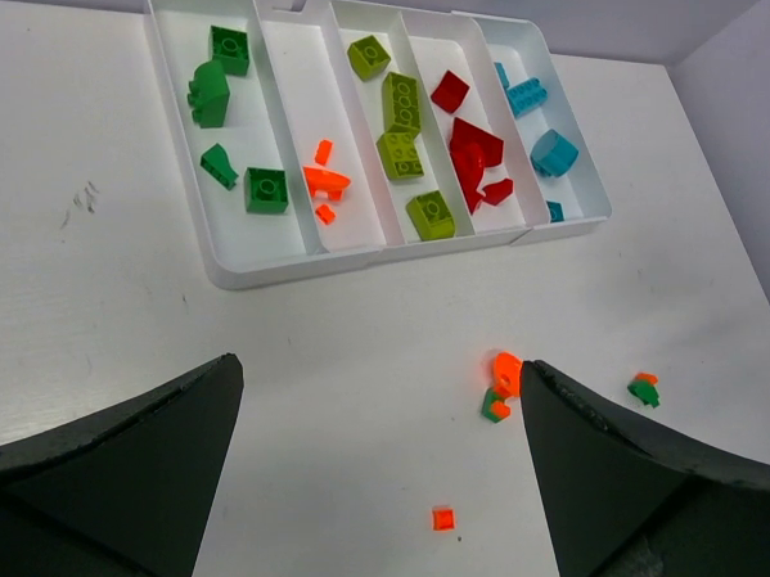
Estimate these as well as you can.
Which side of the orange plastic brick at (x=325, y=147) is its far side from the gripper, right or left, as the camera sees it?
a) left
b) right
a)
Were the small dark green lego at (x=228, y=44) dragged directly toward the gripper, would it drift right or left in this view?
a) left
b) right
b)
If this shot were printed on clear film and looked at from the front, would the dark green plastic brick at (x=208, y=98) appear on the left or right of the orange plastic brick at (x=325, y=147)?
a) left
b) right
a)
